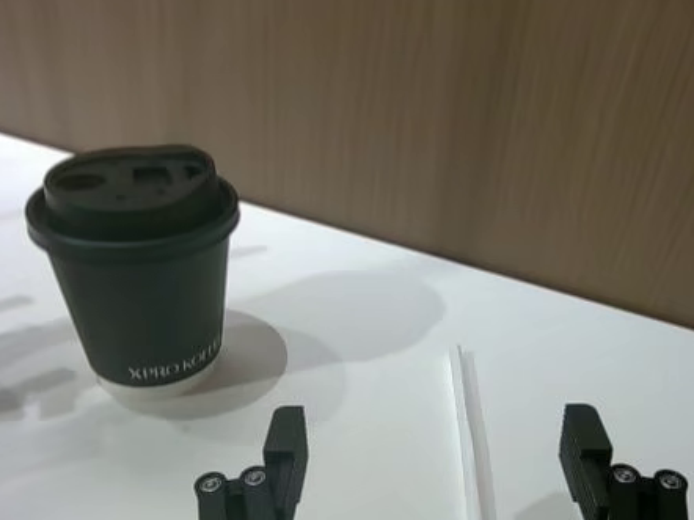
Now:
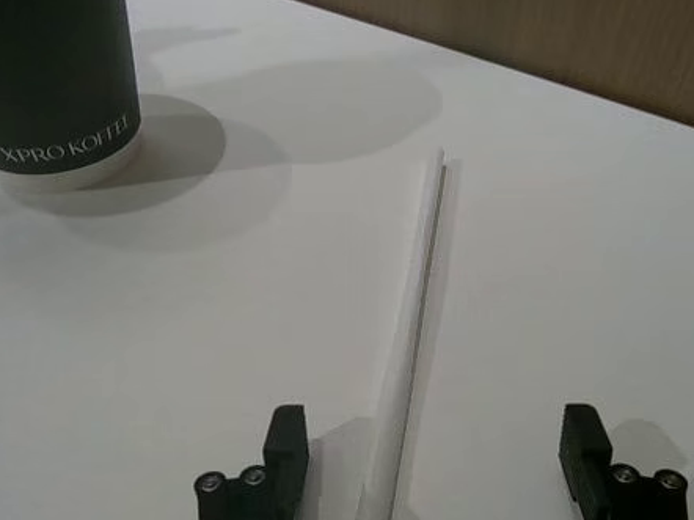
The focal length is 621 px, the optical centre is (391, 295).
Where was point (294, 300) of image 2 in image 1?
[396, 515]
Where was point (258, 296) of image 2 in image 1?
[368, 514]
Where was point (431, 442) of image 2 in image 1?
out of view
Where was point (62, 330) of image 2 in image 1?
out of view
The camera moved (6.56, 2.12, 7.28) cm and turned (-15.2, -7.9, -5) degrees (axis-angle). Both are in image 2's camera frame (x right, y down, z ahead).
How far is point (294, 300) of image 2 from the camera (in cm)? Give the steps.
Match in image 1: (396, 515)
Lens distortion: small
Without the rotation = (396, 515) rotated by (15.2, 7.9, 5) degrees = (469, 346)
Parallax in x = 469 - 294 = 175 px
Pixels from centre = 469 - 391 = 78 px
Depth = (focal length × move right - pixels from centre × move ahead) / parallax = (621 × 6.56 - 78 × 7.28) / 175 = (4073.76 - 567.84) / 175 = 3505.92 / 175 = 20.0 cm
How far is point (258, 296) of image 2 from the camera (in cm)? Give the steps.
Match in image 1: (368, 514)
Lens distortion: small
Without the rotation = (368, 514) rotated by (15.2, 7.9, 5) degrees = (442, 342)
Parallax in x = 442 - 258 = 184 px
Pixels from centre = 442 - 391 = 51 px
Depth = (focal length × move right - pixels from centre × move ahead) / parallax = (621 × 6.56 - 51 × 7.28) / 184 = (4073.76 - 371.28) / 184 = 3702.48 / 184 = 20.1 cm
